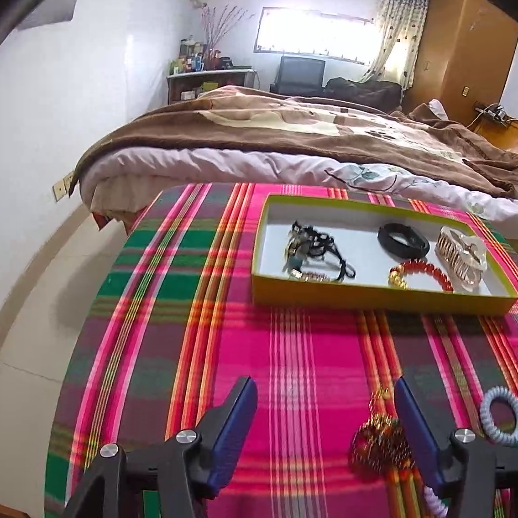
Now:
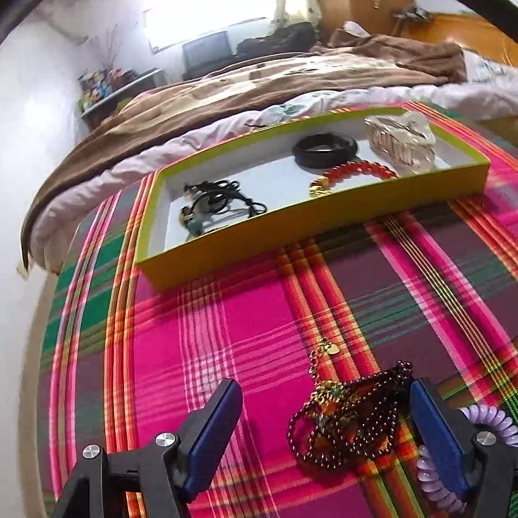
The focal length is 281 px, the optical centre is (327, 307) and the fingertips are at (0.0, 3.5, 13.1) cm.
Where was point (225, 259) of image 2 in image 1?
[317, 301]
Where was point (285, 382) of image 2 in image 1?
[351, 407]
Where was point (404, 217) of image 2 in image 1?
[448, 319]
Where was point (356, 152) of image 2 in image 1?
[426, 253]
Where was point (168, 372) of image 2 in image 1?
[254, 370]
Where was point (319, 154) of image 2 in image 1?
[400, 245]
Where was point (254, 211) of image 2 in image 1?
[345, 273]
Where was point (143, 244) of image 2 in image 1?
[256, 260]
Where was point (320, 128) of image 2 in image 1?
[403, 219]
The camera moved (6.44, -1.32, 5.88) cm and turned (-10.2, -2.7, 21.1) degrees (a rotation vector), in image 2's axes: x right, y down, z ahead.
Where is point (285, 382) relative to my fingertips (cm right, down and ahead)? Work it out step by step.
Same point in image 1: (351, 407)
Lens distortion: small
With the camera's turn undone = (351, 407) rotated by (10.2, 2.7, -21.1) degrees = (387, 338)
Shift in x = 387 - 285 = 102 px
Pixels from centre = 387 - 327 = 60 px
Depth = (focal length * move right - pixels from centre * move ahead) / shift = (281 * 6.44 - 60 * 5.88) / 102 = (1809.64 - 352.8) / 102 = 1456.84 / 102 = 14.3 cm
Right of the camera ≈ -2.2 cm
Down from the camera ≈ 4.0 cm
From the fingertips = (right, down, depth) - fingertips = (-2.2, 4.0, 14.3) - (0.0, 3.5, 13.1) = (-2.2, 0.5, 1.2) cm
Between the fingers? maybe
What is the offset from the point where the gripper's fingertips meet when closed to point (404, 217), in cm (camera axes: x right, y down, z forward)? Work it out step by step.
Same point in image 1: (448, 319)
Lens distortion: too large to triangulate
Depth ≈ 19.6 cm
Right of the camera ≈ 5.7 cm
Down from the camera ≈ -6.7 cm
From the fingertips = (right, down, depth) - fingertips = (5.7, -6.7, 19.6) - (0.0, 3.5, 13.1) = (5.7, -10.2, 6.5) cm
Between the fingers? no
